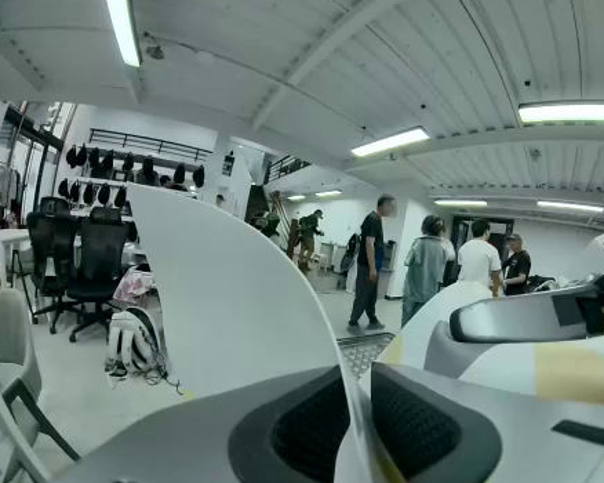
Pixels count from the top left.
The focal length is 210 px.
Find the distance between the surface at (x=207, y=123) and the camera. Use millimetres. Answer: 3307 millimetres
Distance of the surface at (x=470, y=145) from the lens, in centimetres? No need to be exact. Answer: 205 centimetres
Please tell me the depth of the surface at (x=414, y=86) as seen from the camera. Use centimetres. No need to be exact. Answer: 176 centimetres
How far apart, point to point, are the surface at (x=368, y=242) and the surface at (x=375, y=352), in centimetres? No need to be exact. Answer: 158 centimetres
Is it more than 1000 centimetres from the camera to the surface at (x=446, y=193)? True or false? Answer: false
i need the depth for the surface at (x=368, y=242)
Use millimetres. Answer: 2268 millimetres
